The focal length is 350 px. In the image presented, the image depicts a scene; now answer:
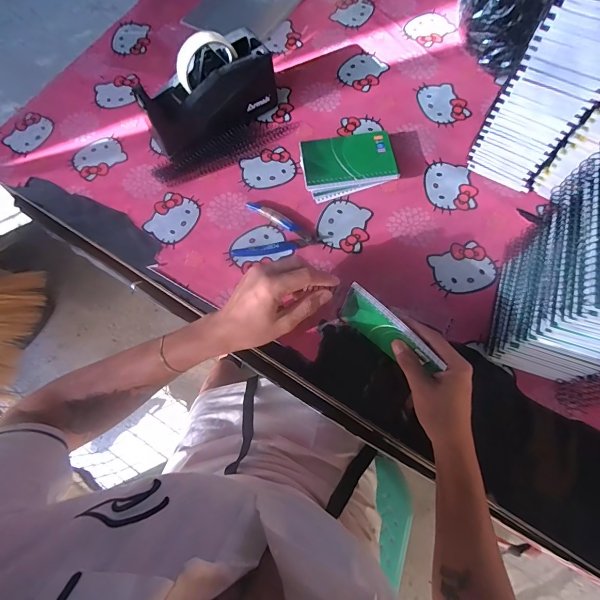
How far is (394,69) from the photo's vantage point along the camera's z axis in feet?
1.988

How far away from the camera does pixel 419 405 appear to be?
37.5 cm

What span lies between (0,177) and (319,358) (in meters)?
0.600

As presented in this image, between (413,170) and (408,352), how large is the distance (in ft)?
0.968

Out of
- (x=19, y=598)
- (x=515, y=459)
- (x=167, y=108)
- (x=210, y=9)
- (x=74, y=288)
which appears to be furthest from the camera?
(x=74, y=288)

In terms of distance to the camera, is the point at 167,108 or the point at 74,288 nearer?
the point at 167,108

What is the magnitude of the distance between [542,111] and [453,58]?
26.5 cm

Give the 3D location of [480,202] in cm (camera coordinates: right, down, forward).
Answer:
(26.0, -14.1, 50.8)

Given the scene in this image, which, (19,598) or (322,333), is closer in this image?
(19,598)

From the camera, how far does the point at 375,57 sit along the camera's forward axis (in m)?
0.618

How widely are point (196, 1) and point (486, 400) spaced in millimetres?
882

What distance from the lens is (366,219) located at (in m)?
0.510

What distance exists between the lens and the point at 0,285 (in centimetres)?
116.2

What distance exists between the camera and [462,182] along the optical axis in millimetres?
520

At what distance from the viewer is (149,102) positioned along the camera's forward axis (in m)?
0.497

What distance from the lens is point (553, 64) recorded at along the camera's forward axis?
1.217 ft

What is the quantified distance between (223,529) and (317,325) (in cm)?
25.9

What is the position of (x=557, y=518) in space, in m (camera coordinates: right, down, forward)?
(0.275, 0.233, 0.377)

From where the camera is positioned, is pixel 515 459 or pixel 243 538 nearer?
pixel 243 538

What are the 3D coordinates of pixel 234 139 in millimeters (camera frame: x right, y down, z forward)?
(-104, -253, 558)

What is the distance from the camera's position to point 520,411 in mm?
416

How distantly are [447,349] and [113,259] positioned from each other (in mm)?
472

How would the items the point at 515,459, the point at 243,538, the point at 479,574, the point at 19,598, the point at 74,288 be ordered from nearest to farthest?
the point at 19,598 → the point at 243,538 → the point at 479,574 → the point at 515,459 → the point at 74,288
